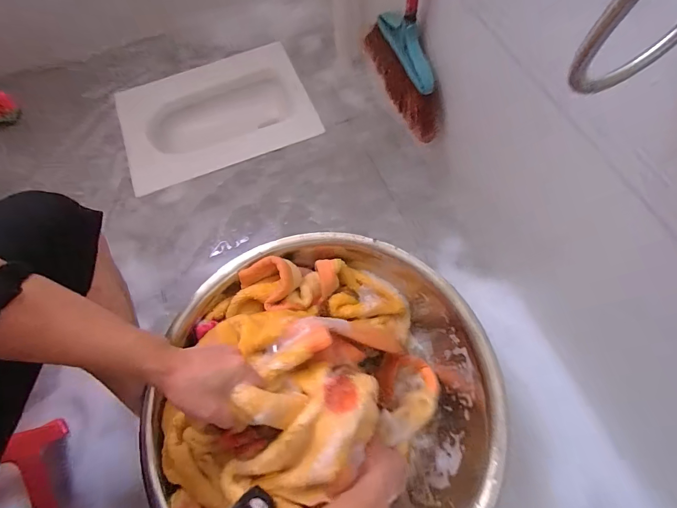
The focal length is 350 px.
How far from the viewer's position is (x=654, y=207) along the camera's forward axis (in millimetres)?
672

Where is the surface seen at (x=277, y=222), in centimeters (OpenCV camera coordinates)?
(-15.8, -8.2, 90.5)

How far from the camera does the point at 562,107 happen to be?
2.149 ft

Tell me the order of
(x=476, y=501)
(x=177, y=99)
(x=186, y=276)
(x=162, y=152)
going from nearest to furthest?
(x=476, y=501)
(x=186, y=276)
(x=162, y=152)
(x=177, y=99)

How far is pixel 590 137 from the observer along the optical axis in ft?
2.201

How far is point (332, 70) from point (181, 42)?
58.5 cm

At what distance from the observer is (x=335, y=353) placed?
554 mm

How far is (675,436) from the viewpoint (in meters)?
0.609

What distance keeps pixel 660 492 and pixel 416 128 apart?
0.800 metres

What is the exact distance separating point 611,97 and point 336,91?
69.9 centimetres

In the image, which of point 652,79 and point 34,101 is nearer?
point 652,79

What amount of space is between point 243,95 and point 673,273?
1180mm

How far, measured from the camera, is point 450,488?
1.874 feet

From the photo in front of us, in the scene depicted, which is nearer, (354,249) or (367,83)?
(354,249)

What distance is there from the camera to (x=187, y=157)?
98.7cm

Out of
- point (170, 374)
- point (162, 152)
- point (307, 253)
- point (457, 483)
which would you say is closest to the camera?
point (170, 374)

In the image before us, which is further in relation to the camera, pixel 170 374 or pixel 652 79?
pixel 652 79

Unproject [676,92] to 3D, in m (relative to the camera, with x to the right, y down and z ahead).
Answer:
(0.555, -0.265, 0.577)

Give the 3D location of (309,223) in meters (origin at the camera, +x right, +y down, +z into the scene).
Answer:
(-0.074, -0.079, 0.906)

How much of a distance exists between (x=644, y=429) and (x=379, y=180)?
2.384ft

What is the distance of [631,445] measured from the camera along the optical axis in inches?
25.05

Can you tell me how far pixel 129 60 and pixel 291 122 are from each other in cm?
59.1

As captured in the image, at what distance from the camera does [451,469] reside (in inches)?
23.50
